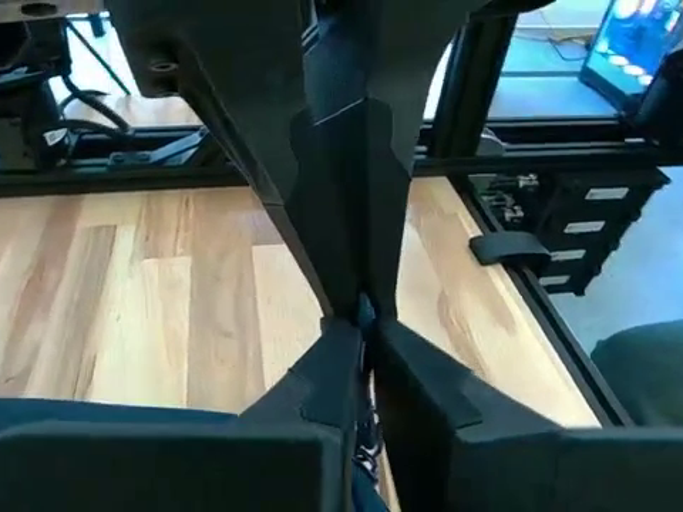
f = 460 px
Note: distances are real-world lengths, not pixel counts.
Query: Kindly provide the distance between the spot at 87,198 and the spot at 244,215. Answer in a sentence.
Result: A string stretched from the spot at 87,198 to the spot at 244,215 would measure 133 mm.
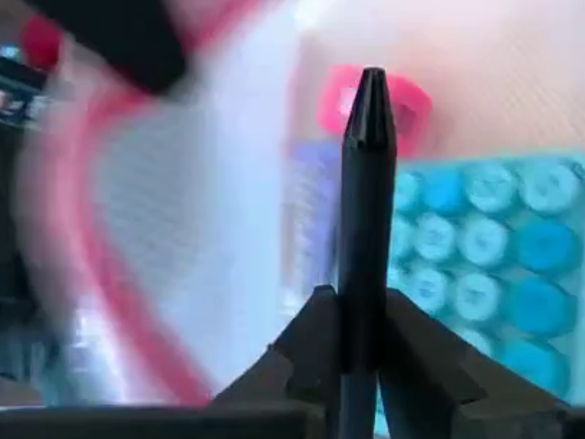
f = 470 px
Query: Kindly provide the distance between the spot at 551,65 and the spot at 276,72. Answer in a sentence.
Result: A string stretched from the spot at 551,65 to the spot at 276,72 would measure 201 mm.
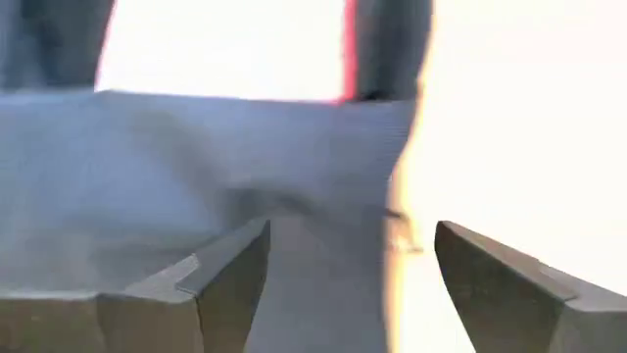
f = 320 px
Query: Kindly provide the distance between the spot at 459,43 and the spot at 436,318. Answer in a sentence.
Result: A string stretched from the spot at 459,43 to the spot at 436,318 would measure 223 mm.
